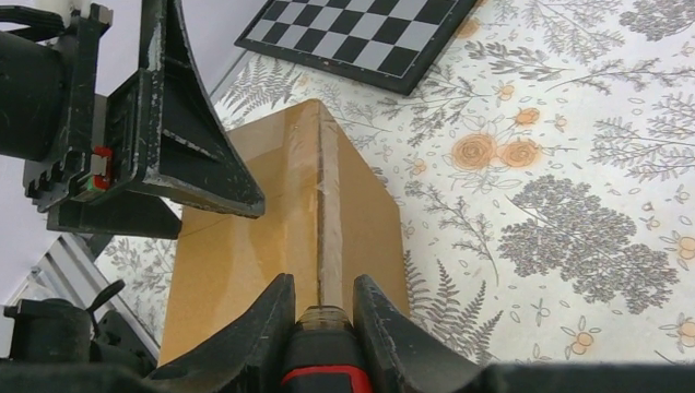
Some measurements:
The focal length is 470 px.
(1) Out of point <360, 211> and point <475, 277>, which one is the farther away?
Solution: Point <475, 277>
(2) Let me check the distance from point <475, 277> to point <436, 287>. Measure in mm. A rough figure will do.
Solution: 33 millimeters
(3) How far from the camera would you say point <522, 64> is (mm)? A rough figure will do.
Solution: 468 millimeters
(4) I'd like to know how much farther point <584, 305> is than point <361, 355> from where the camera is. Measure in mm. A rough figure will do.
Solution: 240 millimeters
